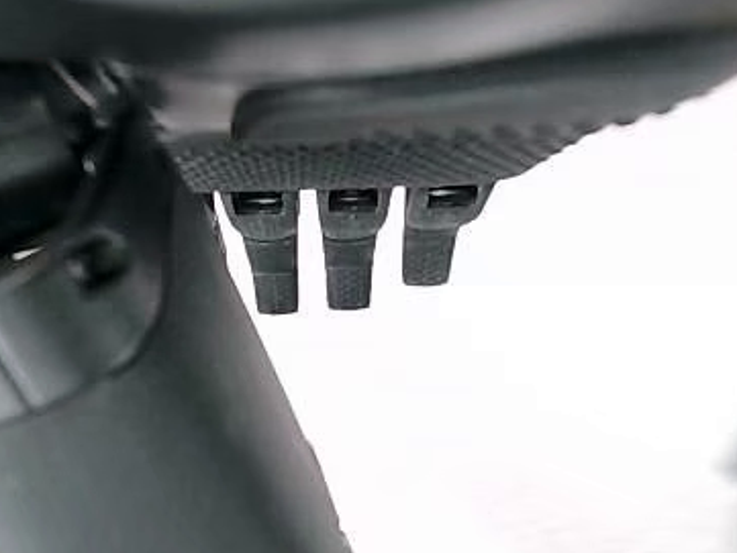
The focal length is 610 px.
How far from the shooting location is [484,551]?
0.586m

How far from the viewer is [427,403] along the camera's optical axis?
62.5 centimetres

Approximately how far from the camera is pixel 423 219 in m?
0.139

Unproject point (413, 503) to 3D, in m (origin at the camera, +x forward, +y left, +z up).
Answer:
(0.628, -0.047, -0.232)

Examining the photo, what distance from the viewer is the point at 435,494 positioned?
0.614 metres

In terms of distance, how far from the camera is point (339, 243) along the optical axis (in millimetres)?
159

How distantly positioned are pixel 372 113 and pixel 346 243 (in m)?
0.094

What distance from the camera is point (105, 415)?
2.21 inches

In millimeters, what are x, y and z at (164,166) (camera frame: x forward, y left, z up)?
(63, 21, 11)

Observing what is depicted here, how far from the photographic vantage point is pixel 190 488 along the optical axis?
0.063m

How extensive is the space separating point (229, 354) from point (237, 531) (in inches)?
0.82

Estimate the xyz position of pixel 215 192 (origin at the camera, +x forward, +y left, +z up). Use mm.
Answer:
(100, 25, 13)

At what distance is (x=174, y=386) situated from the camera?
0.198ft

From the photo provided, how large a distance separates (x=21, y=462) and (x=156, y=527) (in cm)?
1.6

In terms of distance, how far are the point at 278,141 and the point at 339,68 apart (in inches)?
0.60

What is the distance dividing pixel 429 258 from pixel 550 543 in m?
0.489

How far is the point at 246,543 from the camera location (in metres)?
0.068
